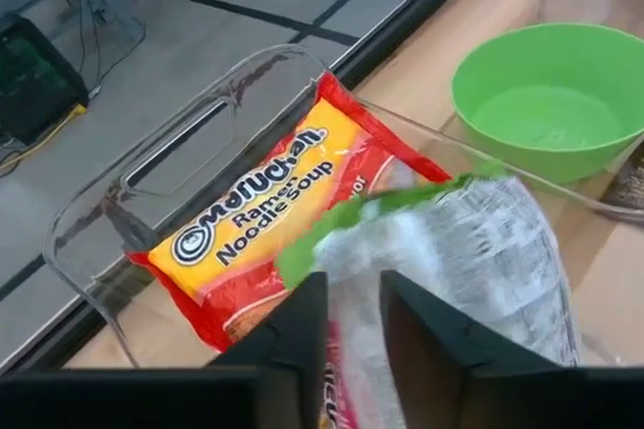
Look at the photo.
[INFO] forward gap from fingertips along the tool axis to the red-and-yellow noodle packet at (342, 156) (millimeters): 90
[INFO] sideways offset of the red-and-yellow noodle packet from fingertips (millimeters; use signs: + is right): -1
[INFO] Image vertical correction to aim the fingers at the red-and-yellow noodle packet: up
